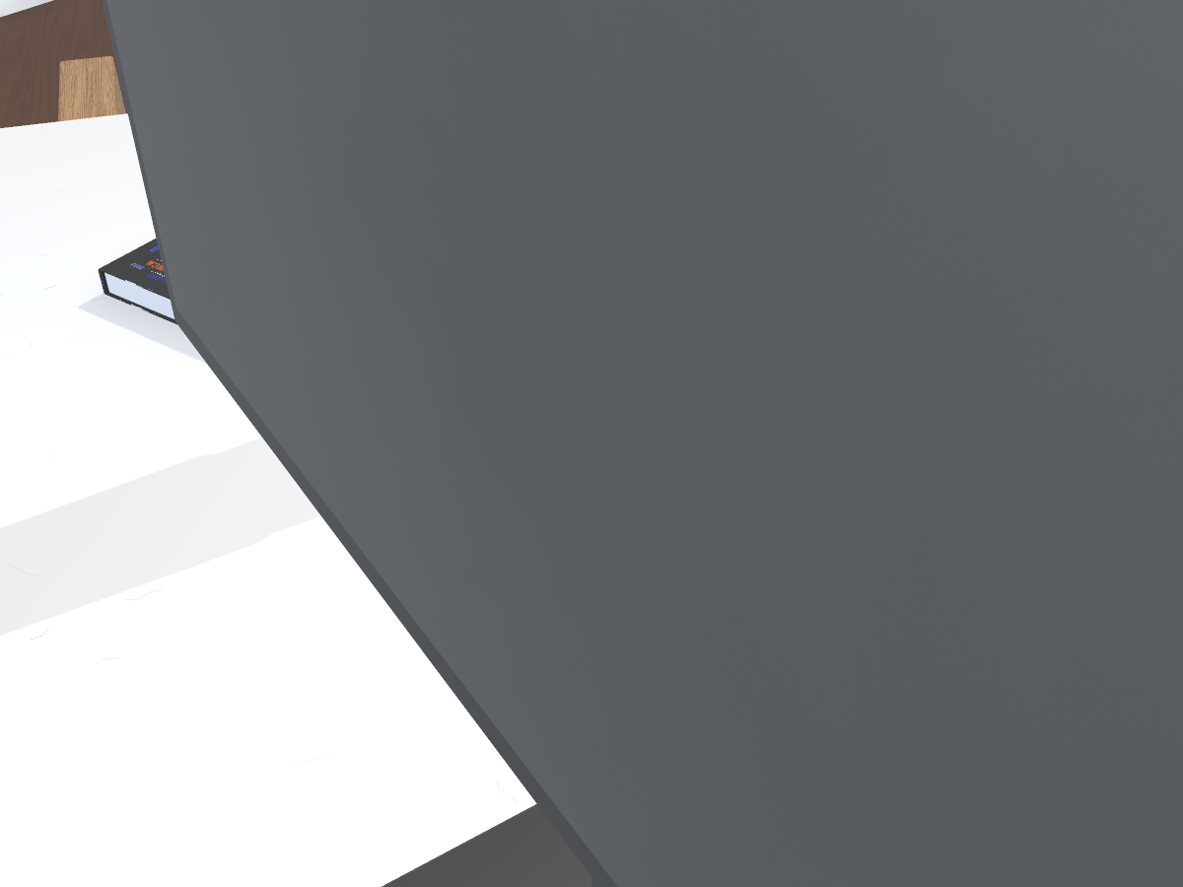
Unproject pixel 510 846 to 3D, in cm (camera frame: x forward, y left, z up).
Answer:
(44.6, 2.8, -13.7)

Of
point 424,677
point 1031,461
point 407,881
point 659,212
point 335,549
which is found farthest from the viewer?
point 335,549

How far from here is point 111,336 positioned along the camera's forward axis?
714 mm

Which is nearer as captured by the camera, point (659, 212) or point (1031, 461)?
point (1031, 461)

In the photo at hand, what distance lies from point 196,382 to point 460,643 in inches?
15.47

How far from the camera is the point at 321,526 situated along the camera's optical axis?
0.591 metres

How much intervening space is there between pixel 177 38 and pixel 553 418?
200 mm

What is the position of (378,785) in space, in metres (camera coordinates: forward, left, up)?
(0.478, 0.078, -0.125)

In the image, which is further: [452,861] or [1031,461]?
[452,861]

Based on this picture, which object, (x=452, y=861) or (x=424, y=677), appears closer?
(x=452, y=861)

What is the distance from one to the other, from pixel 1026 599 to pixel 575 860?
32.2cm

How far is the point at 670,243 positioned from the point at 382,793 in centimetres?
33.9

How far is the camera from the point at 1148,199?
118 millimetres

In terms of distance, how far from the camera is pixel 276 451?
0.438 m

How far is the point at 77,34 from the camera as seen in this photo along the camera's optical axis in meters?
3.431

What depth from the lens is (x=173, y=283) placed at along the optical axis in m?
0.484

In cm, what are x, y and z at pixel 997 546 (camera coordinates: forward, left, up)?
(15.1, -4.7, -1.2)

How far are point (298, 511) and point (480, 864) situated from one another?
21.6 centimetres

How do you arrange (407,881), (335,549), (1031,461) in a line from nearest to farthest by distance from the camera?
(1031,461) < (407,881) < (335,549)

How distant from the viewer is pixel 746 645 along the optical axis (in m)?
0.209

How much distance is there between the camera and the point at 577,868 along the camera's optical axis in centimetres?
43.9

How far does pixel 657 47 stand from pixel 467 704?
219 mm

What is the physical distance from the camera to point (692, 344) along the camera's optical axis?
0.192m
